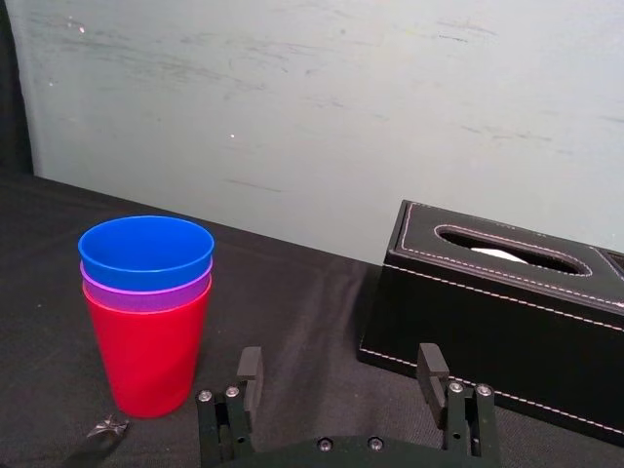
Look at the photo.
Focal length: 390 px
From where the picture was taken, the point at <190, 236> is about 22 centimeters away.
From the lens, the point at <216, 194> is about 79 centimeters away.
Looking at the point at <351, 355> and the point at <577, 373>, what sits nearer the lens is the point at <577, 373>.
Relative to the camera, the point at <102, 379> sits at a depth of 24 centimeters.
The depth of the point at <429, 162> is 67 centimeters.
The direct distance between the point at <351, 355> and the point at <390, 166> works out to 46 centimeters.
